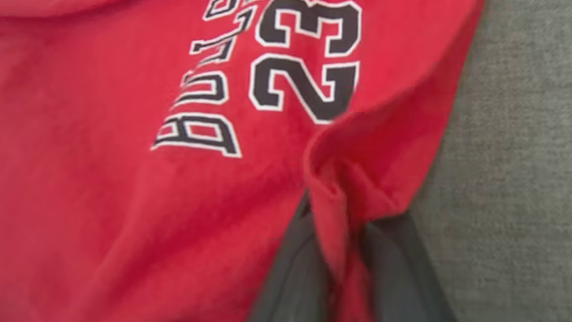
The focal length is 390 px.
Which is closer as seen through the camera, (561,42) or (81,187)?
(561,42)

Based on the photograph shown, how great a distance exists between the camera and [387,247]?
71 mm

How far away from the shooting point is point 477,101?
0.251 feet

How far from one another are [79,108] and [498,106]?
0.426ft

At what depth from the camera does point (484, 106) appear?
76 mm

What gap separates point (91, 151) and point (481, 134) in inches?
4.48

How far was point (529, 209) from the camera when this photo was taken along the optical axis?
6.9 cm

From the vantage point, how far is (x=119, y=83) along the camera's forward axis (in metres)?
0.14

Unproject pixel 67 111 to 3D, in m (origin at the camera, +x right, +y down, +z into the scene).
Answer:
(-0.071, -0.017, 0.143)

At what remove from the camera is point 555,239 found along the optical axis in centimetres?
6.7

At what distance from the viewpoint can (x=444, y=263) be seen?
74mm

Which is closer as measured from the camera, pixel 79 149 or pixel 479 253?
pixel 479 253

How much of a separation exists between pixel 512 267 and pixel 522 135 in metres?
0.03

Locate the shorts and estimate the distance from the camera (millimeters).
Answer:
(98, 149), 131 millimeters

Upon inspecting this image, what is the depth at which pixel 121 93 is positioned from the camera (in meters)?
0.14

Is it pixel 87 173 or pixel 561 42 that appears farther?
pixel 87 173

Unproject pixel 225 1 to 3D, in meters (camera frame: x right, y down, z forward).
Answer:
(-0.018, -0.049, 0.121)
